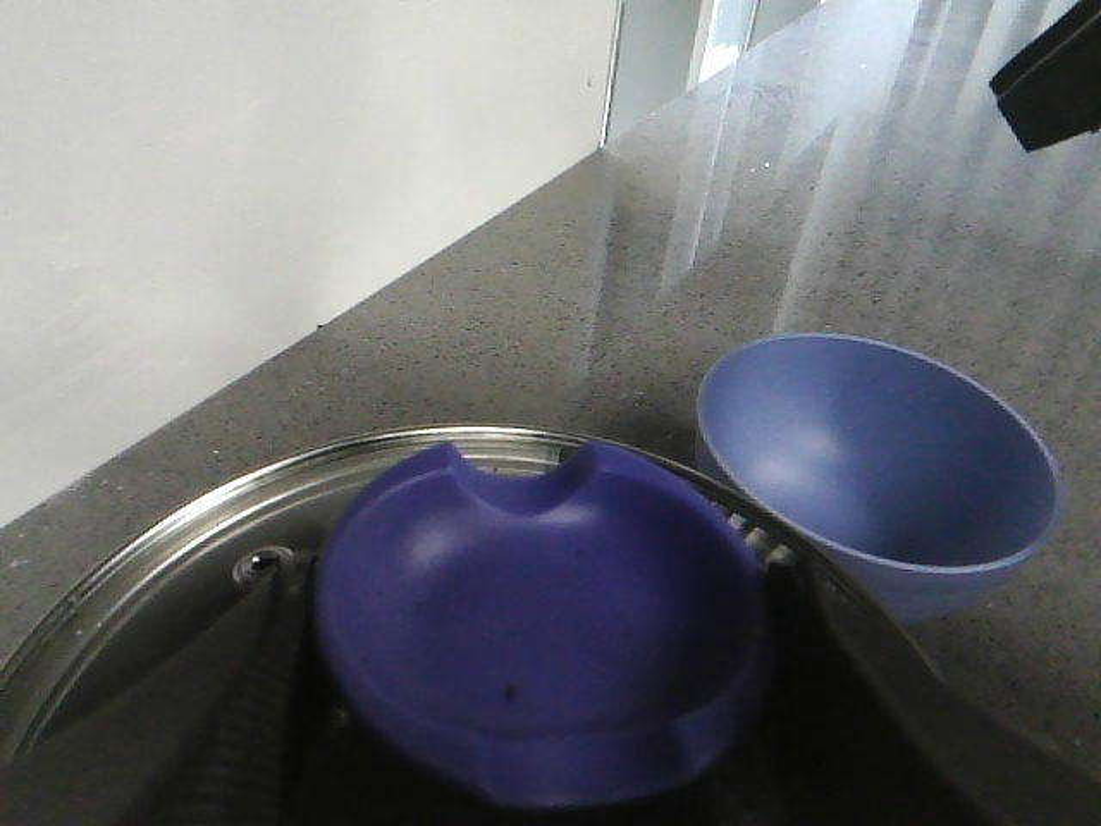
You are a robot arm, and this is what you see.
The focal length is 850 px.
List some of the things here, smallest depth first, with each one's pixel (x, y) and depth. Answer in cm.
blue bowl: [590, 630]; 10.6 cm
blue bowl: [929, 489]; 40.2 cm

